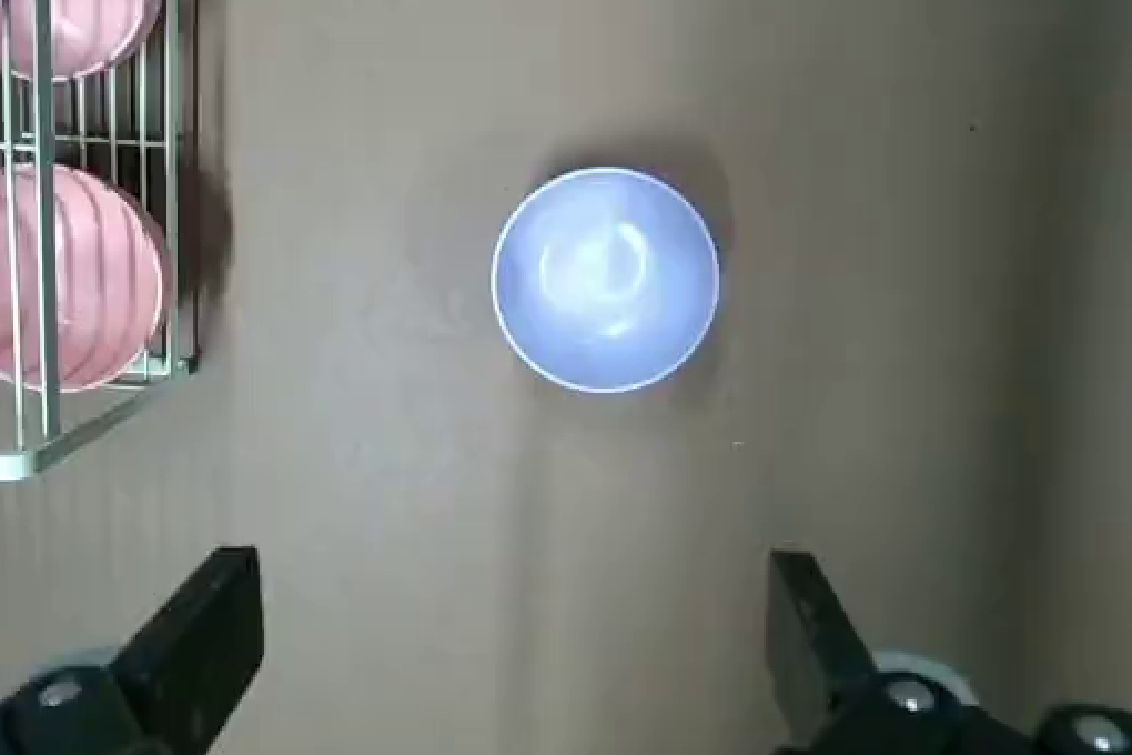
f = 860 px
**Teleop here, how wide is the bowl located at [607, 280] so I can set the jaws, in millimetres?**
139 millimetres

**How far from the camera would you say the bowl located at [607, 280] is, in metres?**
0.554 metres

